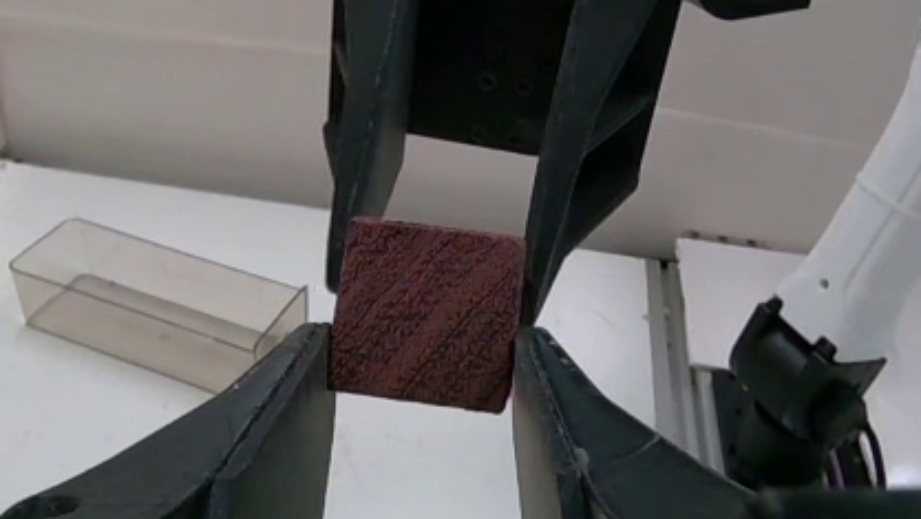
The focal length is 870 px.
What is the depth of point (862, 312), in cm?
53.4
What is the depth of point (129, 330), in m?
0.671
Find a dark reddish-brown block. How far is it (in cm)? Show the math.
Pixel: (429, 294)
Edge pixels: (339, 302), (514, 325)
Size in the image = √((514 − 339)² + (325 − 302)²) = 177 px
True size ≈ 2.9 cm
Distance = focal length × true size ÷ size in the image = 870 × 2.9 ÷ 177 = 14.3 cm
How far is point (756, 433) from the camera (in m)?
0.617
